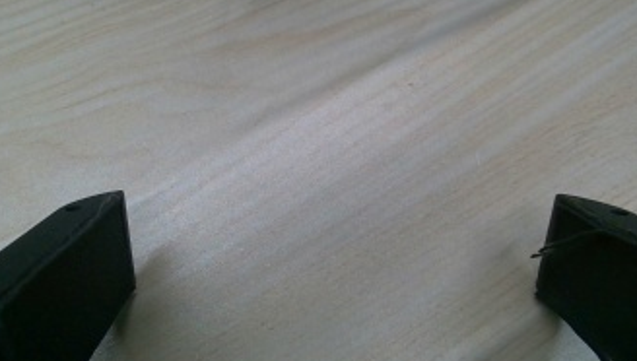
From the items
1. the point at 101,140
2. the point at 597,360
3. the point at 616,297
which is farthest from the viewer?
the point at 101,140

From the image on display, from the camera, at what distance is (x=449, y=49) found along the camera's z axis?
132 mm

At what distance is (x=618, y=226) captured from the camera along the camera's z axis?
6.7cm

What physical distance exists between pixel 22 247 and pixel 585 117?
0.452ft

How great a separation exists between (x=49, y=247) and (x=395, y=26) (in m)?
0.115

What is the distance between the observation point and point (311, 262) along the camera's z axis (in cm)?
10.0

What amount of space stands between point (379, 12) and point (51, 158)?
0.108 metres

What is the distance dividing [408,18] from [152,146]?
0.089 metres

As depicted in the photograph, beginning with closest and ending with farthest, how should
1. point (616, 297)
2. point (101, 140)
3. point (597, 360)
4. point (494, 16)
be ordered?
point (616, 297)
point (597, 360)
point (101, 140)
point (494, 16)

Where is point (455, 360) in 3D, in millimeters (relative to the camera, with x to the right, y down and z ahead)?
(30, 39, 92)

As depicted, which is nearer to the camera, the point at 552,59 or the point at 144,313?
the point at 144,313

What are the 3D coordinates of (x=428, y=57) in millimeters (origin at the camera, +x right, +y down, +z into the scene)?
(33, -37, 130)

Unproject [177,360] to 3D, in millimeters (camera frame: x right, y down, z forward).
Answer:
(-31, 39, 89)

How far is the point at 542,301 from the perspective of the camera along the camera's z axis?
9.8 cm

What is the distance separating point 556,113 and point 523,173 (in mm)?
23

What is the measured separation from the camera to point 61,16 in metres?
0.134

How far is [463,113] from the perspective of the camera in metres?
0.121

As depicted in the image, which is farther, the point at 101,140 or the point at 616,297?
the point at 101,140

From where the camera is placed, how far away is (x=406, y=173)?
0.112m

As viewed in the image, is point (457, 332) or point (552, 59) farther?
point (552, 59)

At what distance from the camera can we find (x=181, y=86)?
123 millimetres

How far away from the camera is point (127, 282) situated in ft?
0.299
